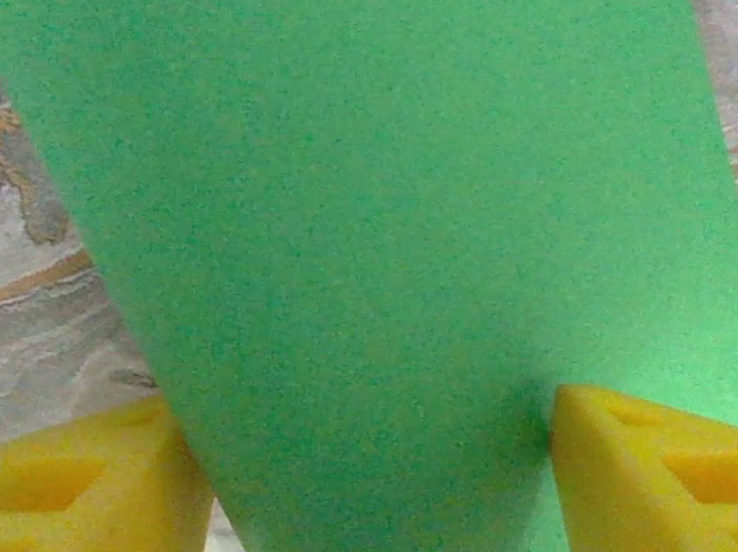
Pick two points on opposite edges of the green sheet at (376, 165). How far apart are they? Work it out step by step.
Physical size ≈ 9.2 cm
Edge pixels: (81, 231), (709, 91)
Apparent size = √((709 - 81)² + (231 - 91)²) = 643 px
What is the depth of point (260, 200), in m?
0.079
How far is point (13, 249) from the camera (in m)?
0.085
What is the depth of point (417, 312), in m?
0.087
